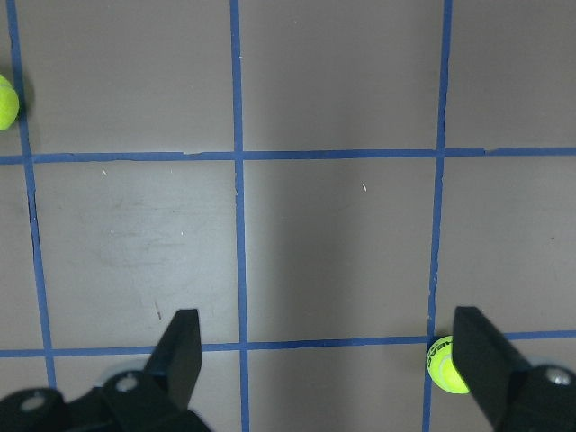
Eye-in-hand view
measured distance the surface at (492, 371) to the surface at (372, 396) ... 0.479 meters
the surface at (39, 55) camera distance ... 0.460 meters
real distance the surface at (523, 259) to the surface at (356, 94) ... 0.296 meters
